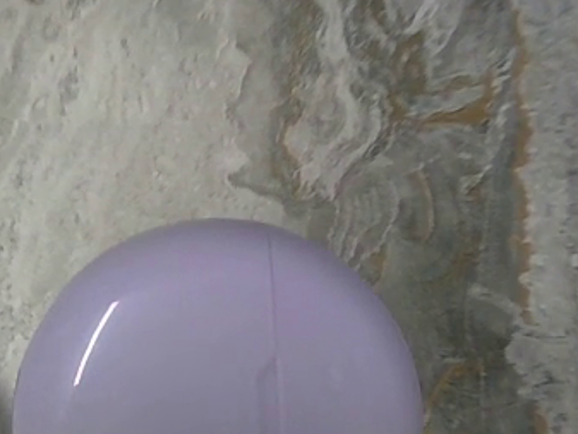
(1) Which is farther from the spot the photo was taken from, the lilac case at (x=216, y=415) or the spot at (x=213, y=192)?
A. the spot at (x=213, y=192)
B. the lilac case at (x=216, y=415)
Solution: A
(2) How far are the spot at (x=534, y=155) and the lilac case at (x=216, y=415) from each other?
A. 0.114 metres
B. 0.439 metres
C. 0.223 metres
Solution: A
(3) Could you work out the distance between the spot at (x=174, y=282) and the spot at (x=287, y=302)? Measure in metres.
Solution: 0.013 metres
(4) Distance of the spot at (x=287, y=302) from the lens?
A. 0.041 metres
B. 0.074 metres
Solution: B
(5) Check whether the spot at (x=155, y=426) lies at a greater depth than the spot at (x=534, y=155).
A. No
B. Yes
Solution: A
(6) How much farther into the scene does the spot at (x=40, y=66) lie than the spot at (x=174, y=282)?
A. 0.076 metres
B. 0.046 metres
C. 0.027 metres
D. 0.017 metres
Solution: A
